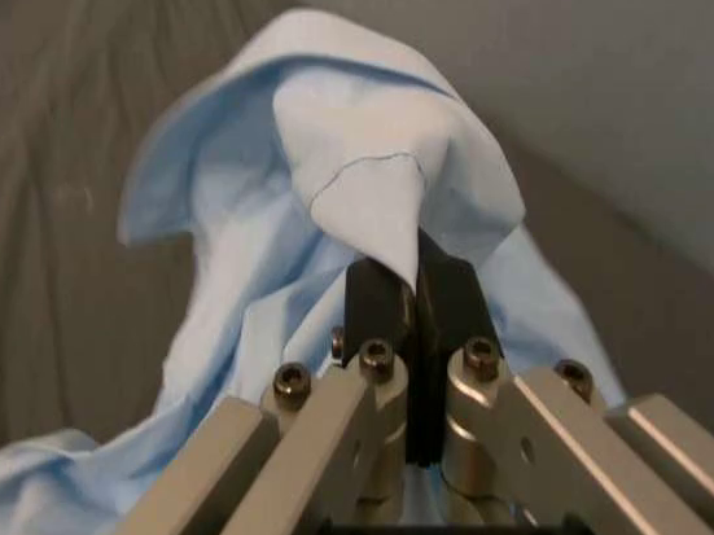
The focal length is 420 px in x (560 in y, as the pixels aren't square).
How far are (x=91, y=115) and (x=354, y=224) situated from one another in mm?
355

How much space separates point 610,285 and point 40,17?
1.914 ft

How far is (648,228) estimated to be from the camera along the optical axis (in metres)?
0.421

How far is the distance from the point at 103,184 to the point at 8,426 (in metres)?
0.151

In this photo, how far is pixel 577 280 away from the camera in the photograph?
1.244 feet

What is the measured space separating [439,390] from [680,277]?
42.6 cm

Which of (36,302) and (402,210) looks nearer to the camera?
(402,210)

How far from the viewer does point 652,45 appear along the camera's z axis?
1.099 ft

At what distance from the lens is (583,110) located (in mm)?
394

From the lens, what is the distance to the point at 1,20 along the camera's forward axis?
408 mm

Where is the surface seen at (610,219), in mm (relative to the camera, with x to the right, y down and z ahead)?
(257, -36, 421)

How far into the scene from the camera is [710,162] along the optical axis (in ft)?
1.174

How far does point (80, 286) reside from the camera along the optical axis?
32.0 cm

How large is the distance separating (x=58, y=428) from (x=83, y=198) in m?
0.140

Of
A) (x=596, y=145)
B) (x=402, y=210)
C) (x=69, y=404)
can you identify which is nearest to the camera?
(x=402, y=210)

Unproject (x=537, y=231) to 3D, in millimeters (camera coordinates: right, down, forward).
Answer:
(170, -26, 396)

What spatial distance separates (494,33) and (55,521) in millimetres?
429

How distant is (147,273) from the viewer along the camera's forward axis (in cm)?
32.7

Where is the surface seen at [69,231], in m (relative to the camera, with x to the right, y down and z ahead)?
(-0.229, -0.022, 0.335)

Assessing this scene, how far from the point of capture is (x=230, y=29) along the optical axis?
442mm

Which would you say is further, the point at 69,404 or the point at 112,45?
the point at 112,45

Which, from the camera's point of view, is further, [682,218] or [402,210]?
[682,218]

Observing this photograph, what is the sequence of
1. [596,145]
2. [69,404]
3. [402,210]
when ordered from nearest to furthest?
[402,210]
[69,404]
[596,145]
